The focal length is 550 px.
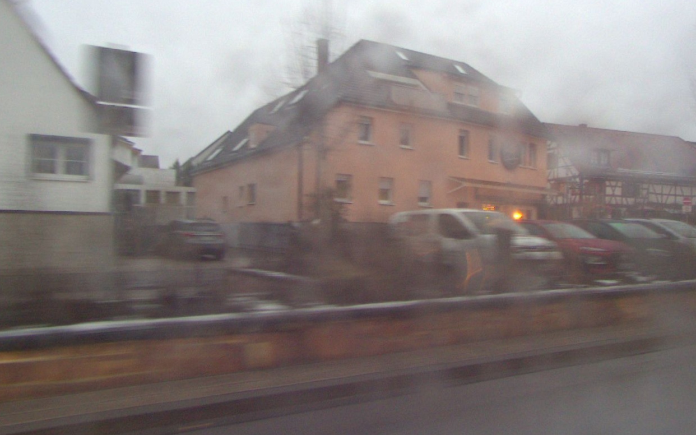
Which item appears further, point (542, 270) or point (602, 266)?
point (602, 266)

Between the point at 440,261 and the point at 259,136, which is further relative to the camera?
the point at 259,136

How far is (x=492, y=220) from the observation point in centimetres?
832

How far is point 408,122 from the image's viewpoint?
26956mm

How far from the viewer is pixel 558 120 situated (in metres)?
51.9

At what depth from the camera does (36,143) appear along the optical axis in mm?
16920

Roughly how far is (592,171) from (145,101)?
157 feet

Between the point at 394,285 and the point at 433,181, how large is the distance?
21.5 metres

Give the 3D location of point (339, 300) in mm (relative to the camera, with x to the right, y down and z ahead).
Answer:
(-89, 829, 5739)

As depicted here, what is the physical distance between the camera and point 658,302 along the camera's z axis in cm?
829

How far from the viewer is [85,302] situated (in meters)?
4.93

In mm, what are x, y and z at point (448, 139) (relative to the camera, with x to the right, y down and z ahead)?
(5103, -3816, 28064)

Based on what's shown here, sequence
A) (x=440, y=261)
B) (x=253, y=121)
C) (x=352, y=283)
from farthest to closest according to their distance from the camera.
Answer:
(x=253, y=121) > (x=440, y=261) > (x=352, y=283)

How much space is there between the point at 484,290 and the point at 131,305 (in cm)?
412

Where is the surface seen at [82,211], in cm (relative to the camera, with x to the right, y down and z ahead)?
(-831, -17, 1723)

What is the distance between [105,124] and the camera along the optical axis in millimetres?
6266

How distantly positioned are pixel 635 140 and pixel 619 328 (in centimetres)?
5296

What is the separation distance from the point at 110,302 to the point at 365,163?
20.8 meters

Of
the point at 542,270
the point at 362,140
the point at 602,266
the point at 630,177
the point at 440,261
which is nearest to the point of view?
the point at 440,261

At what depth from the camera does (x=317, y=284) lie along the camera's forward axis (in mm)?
6364

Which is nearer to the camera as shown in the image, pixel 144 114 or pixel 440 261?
pixel 144 114

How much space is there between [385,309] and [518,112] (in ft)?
98.6

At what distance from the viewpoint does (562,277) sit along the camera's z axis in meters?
8.04
